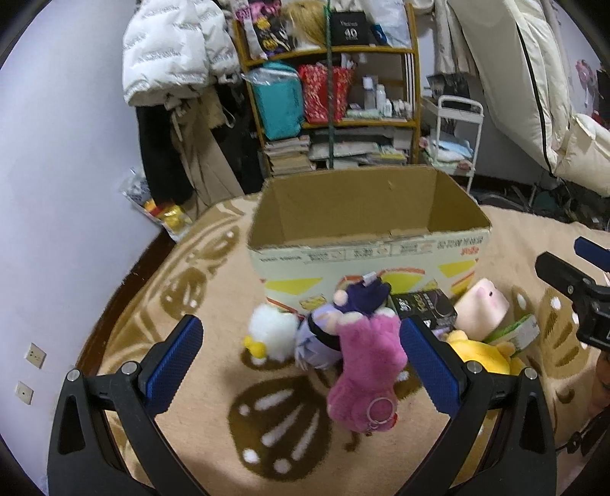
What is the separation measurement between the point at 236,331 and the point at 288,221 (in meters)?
0.17

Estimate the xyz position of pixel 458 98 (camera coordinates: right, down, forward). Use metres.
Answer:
(0.543, -0.519, 0.551)

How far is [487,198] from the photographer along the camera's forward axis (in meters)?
0.97

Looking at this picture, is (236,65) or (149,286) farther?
(236,65)

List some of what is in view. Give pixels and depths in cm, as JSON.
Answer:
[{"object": "bed blanket", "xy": [190, 305], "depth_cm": 32.2}, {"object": "cardboard box", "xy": [365, 252], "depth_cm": 19.9}]

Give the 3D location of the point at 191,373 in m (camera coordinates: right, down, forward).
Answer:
(-0.132, 0.150, 0.232)

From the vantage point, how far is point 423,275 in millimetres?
222

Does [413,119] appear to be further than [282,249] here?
Yes

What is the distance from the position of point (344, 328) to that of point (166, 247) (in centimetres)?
124.8

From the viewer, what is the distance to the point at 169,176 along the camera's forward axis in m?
0.83

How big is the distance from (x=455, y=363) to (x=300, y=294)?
0.609 ft

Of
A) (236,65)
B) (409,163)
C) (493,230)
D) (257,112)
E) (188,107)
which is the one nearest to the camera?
(493,230)

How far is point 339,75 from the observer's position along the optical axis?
0.72 m

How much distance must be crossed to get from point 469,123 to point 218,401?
1296 mm

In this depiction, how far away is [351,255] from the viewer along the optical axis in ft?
0.66

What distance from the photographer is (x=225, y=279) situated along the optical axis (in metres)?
0.34

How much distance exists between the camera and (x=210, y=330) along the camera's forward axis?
0.28 m

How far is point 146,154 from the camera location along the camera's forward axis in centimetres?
74.9
